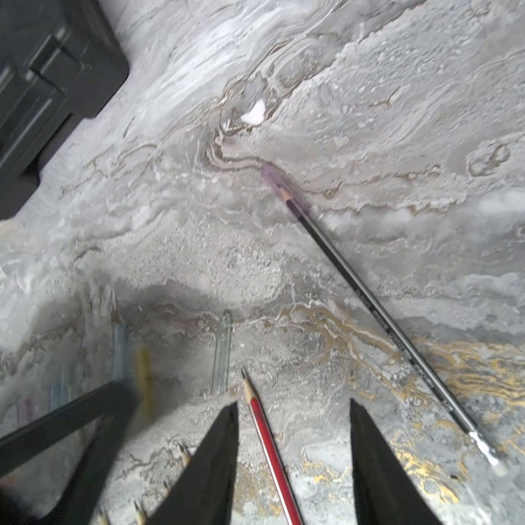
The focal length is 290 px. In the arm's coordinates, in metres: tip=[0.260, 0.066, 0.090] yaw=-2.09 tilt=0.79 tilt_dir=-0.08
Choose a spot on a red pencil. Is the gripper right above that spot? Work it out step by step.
Red pencil: pixel (276, 467)
Spot straight below the gripper: (355, 385)
Offset right in the image: about -0.049 m
Offset up in the image: about -0.047 m
Image right, in the arm's axes = (cos(yaw), sin(yaw)) = (cos(-2.09), sin(-2.09)) = (-0.496, -0.868)
Image up, in the arm's axes = (-sin(yaw), cos(yaw)) = (0.868, -0.496)
Move = offset right * image right + offset up * image up = -0.049 * (-0.496, -0.868) + (-0.047) * (0.868, -0.496) = (-0.016, 0.066) m
Goal = tip + move = (0.260, 0.066) + (-0.016, 0.066) = (0.244, 0.132) m
Distance to move = sqrt((-0.016)^2 + 0.066^2) = 0.068 m
Lined up (within 0.02 m)? 0.068 >= 0.02, so no
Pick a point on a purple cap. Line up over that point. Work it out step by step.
Purple cap: pixel (273, 176)
Spot straight below the gripper: (355, 385)
Offset right in the image: about -0.051 m
Offset up in the image: about 0.128 m
Image right, in the arm's axes = (cos(yaw), sin(yaw)) = (cos(-2.09), sin(-2.09)) = (-0.496, -0.868)
Image up, in the arm's axes = (-sin(yaw), cos(yaw)) = (0.868, -0.496)
Move = offset right * image right + offset up * image up = -0.051 * (-0.496, -0.868) + 0.128 * (0.868, -0.496) = (0.136, -0.019) m
Goal = tip + move = (0.260, 0.066) + (0.136, -0.019) = (0.396, 0.047) m
Distance to move = sqrt(0.136^2 + (-0.019)^2) = 0.137 m
Already lined up (within 0.02 m)? 0.137 >= 0.02, so no
